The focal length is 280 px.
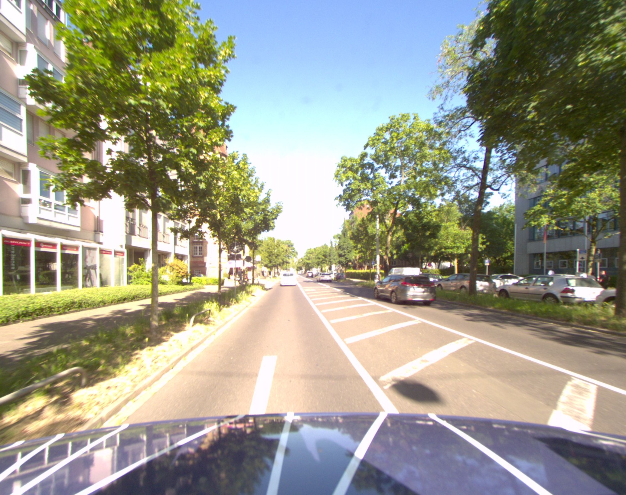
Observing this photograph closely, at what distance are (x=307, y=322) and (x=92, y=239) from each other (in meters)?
16.5

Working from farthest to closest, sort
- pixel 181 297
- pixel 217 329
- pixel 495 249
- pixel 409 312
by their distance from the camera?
pixel 495 249, pixel 181 297, pixel 409 312, pixel 217 329

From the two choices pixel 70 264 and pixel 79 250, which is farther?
pixel 70 264

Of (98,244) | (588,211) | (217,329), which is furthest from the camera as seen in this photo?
(588,211)

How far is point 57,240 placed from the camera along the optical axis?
1339cm

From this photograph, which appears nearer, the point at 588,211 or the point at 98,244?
the point at 98,244

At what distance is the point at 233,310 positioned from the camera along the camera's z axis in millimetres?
10664

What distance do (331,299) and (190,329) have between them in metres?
10.1

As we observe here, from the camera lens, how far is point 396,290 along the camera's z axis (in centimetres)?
1284

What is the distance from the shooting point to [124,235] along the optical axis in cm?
1812

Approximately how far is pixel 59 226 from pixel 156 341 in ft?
44.3

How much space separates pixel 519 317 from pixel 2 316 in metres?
15.5

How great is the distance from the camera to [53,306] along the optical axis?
755 centimetres

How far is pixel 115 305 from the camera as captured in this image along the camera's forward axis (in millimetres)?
10222

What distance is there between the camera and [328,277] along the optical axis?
1574 inches

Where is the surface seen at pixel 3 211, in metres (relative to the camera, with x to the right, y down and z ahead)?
(-13.92, -1.62, 11.43)

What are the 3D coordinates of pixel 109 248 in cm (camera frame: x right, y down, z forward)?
(-1267, 9, 1616)

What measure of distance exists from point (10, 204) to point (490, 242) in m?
51.8

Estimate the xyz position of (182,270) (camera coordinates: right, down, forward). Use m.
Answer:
(-9.05, 1.61, 18.21)

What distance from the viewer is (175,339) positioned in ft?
18.6

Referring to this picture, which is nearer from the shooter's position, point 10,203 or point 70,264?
point 10,203

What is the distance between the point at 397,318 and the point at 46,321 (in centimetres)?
1075

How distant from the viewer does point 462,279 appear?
18.4m
